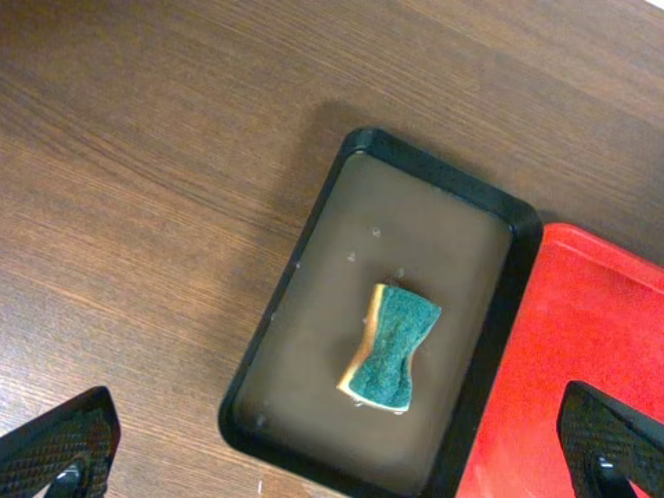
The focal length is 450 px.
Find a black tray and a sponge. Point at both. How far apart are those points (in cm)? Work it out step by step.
Black tray: pixel (370, 140), depth ≈ 39.2 cm
Sponge: pixel (403, 316), depth ≈ 36.4 cm
Difference across the image ≈ 15.1 cm
Depth difference = 39.2 - 36.4 = 2.8 cm
Distance = √(difference across the image² + depth difference²) = √(15.1² + 2.8²) = 15.4 cm
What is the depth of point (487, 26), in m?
0.462
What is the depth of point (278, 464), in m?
0.326
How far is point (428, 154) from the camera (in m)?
0.382
